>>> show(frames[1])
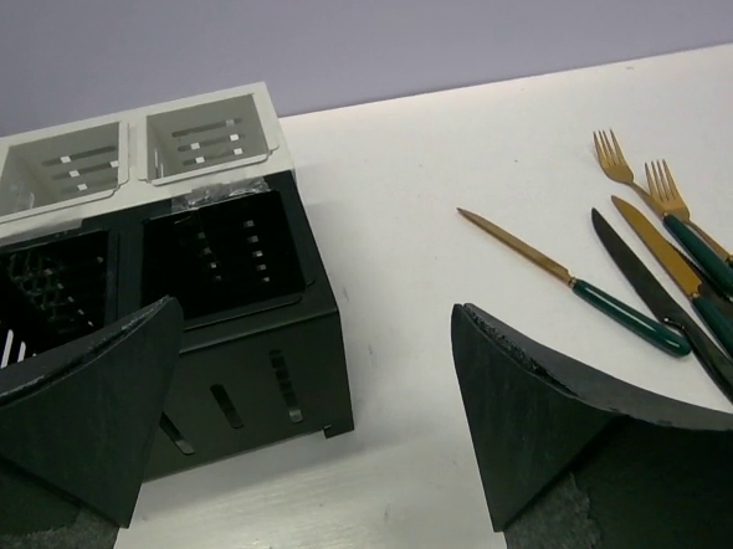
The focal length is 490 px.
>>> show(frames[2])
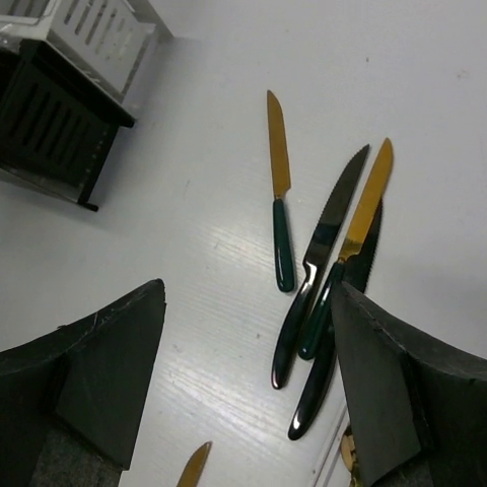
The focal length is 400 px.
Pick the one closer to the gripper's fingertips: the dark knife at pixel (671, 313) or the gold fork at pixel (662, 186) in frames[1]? dark knife
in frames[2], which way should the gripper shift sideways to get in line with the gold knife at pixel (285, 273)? right
